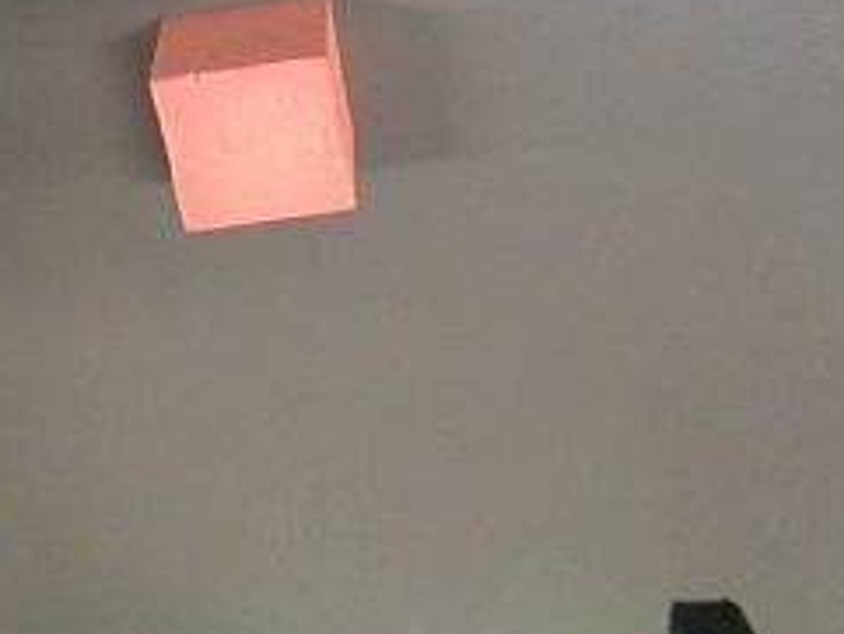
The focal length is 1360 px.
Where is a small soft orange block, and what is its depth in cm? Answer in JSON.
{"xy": [250, 82], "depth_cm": 45.5}
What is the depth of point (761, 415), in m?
0.602
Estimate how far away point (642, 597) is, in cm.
65.3
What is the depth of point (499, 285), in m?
0.570
